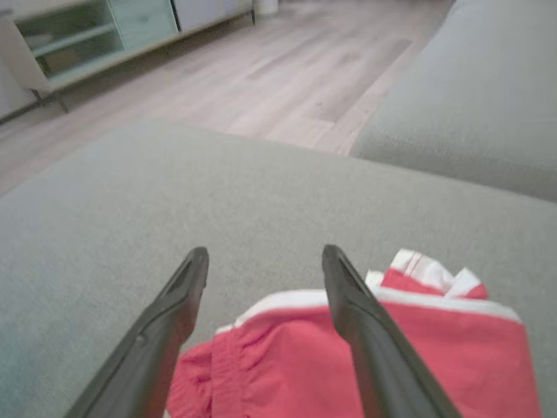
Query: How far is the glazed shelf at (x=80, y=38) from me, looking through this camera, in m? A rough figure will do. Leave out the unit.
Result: 1.64
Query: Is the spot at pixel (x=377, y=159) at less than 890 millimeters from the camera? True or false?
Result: True
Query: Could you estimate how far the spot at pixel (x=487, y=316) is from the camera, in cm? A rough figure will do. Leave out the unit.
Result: 17
